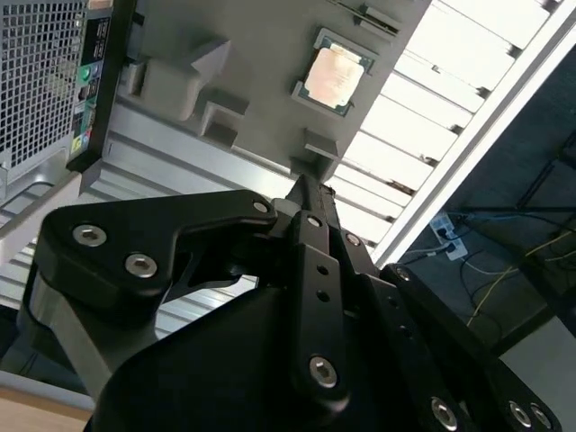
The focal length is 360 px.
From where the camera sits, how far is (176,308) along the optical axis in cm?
49.7

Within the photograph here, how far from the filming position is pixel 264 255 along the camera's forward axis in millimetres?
108

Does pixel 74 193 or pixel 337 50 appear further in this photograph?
pixel 74 193

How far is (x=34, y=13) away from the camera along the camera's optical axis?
20.7 centimetres

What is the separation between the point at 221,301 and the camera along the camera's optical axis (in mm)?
489

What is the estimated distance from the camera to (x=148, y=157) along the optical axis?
382 mm

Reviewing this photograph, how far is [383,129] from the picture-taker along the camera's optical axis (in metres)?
0.355

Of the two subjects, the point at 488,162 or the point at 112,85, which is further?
the point at 488,162

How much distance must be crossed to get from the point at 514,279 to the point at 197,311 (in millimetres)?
1484

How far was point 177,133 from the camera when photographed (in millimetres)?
366

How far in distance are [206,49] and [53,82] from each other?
11.2cm

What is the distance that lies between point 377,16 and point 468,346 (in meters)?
0.267

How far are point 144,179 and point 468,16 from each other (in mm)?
353

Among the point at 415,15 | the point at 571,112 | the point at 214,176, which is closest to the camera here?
the point at 415,15

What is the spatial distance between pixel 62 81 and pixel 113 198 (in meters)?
0.170

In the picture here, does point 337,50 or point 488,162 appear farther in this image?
point 488,162

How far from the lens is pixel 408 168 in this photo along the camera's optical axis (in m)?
0.377

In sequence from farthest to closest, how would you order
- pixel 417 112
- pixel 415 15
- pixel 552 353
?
pixel 552 353
pixel 417 112
pixel 415 15

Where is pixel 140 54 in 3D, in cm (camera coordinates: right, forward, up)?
(-13.3, 32.2, 14.5)

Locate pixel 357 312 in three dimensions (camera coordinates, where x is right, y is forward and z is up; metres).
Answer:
(0.019, 0.096, -0.027)

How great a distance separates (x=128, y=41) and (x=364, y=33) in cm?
20.9

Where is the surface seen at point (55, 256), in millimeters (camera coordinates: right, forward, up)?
(-43, 66, -8)

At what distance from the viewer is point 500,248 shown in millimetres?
1398
